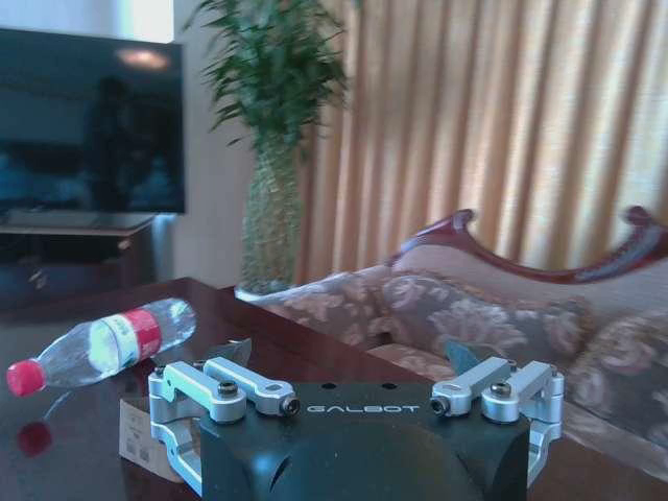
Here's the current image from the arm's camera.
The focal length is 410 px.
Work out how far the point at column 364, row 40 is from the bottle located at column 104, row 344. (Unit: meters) Close to 2.449m.
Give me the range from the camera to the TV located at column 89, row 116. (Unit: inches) It's roughly 85.1in from the lens.
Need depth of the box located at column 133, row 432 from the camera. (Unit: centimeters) I'd estimate 33.1cm.
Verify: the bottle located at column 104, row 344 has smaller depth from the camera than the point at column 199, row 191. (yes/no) Yes.
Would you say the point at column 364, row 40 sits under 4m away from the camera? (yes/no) Yes.
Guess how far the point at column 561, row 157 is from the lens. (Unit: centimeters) It's roughly 183.4cm from the lens.
